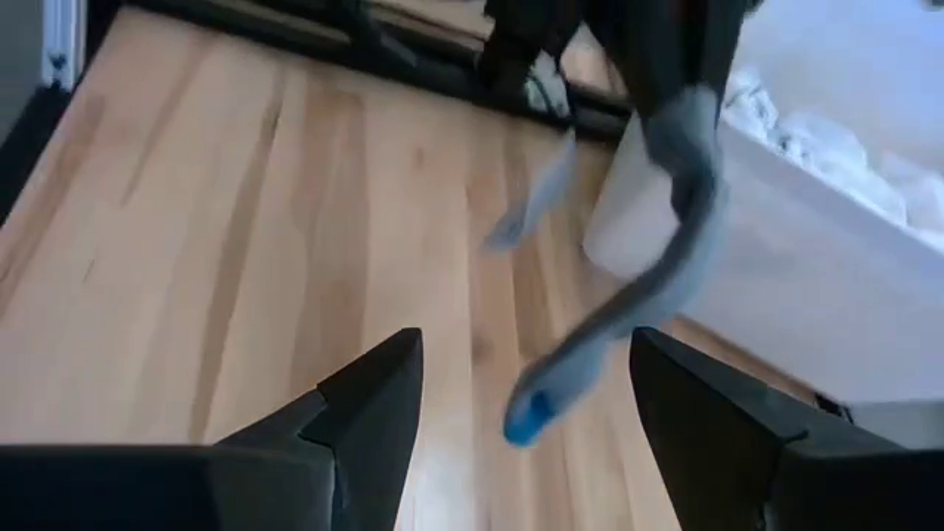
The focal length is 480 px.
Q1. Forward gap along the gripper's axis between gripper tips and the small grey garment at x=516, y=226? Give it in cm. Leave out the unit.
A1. 36.0

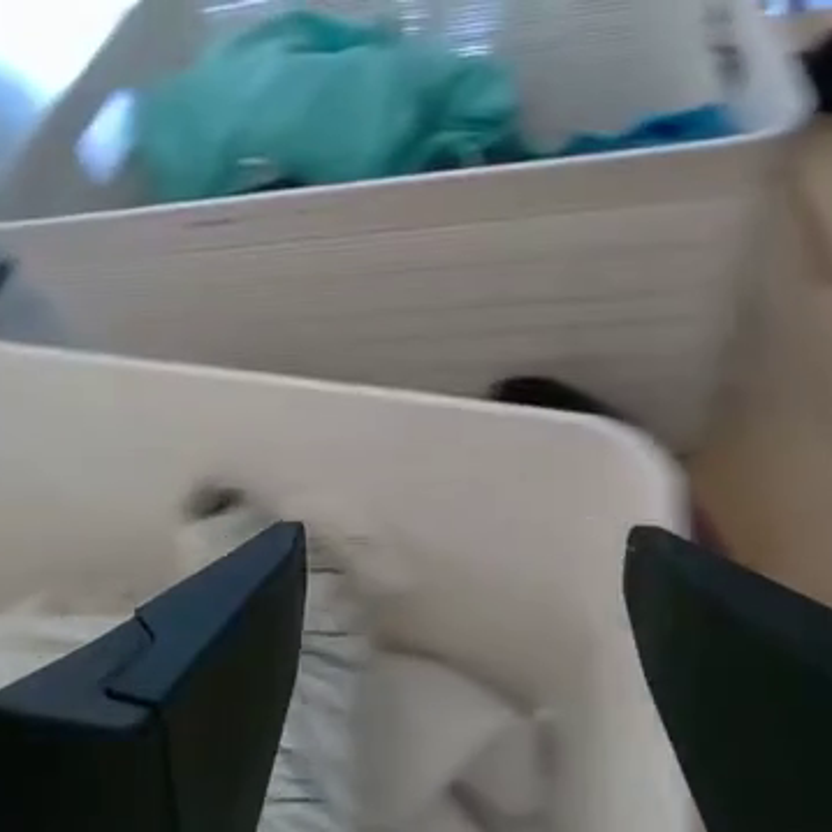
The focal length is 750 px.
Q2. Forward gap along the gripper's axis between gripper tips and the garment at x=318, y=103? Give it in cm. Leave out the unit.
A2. 39.1

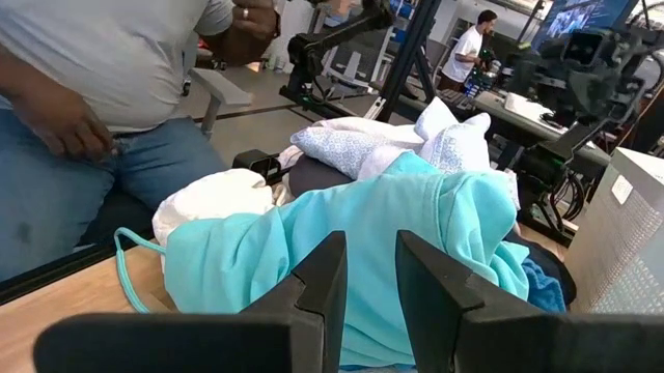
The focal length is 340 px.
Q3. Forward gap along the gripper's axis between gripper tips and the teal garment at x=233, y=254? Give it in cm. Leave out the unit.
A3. 11.9

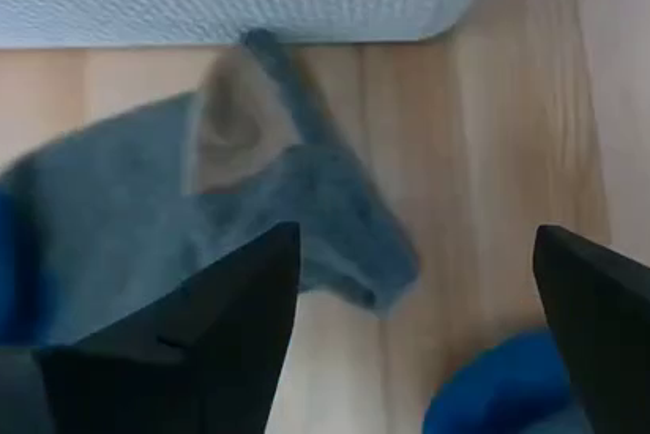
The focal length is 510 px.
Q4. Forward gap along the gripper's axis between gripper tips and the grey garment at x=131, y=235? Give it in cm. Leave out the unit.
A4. 5.5

